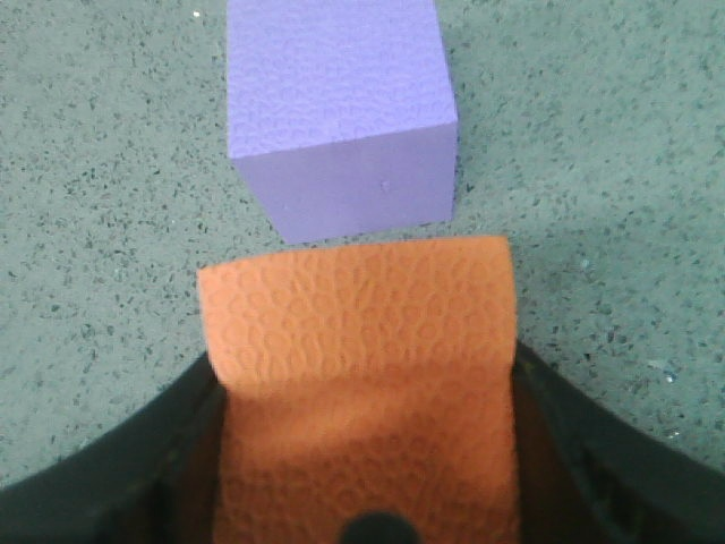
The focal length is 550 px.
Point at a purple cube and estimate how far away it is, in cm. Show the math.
Position in the image: (343, 119)
Endpoints: (228, 121), (457, 121)
Size in the image = 457 - 228 = 229 px
Actual size ≈ 6.0 cm
Depth = focal length * actual size / size in the image = 550 * 6.0 / 229 = 14.4 cm
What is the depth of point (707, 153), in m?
0.19
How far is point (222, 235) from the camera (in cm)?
20.4
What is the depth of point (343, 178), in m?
0.16
